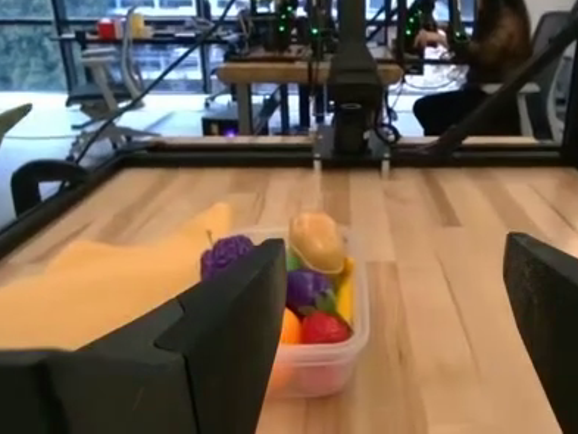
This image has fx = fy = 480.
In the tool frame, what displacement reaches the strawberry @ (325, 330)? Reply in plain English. The fingertips will meet the strawberry @ (325, 330) after a gripper-frame move of 2.6 centimeters to the left, 14.2 centimeters down and 15.5 centimeters forward.
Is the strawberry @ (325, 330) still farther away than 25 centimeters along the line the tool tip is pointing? no
